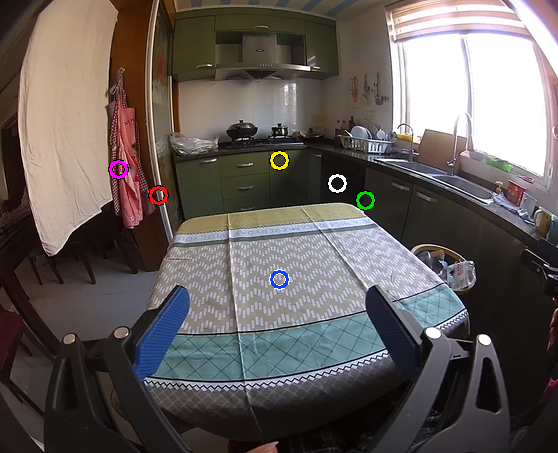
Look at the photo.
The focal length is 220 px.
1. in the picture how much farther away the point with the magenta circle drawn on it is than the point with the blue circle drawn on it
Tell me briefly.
Approximately 2.0 feet.
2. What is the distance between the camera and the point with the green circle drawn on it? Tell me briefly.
4.4 feet.
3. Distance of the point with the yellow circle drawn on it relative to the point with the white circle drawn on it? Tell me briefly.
Just about 2.1 feet.
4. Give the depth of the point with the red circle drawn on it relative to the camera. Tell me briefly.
4.2 feet from the camera.
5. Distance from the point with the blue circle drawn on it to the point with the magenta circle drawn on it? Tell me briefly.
Around 4.2 feet, point to point.
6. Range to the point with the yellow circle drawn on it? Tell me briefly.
6.6 feet.
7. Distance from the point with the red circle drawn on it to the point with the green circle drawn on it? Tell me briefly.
About 4.6 feet apart.
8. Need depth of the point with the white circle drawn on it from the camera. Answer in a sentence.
I'd estimate 5.4 feet.
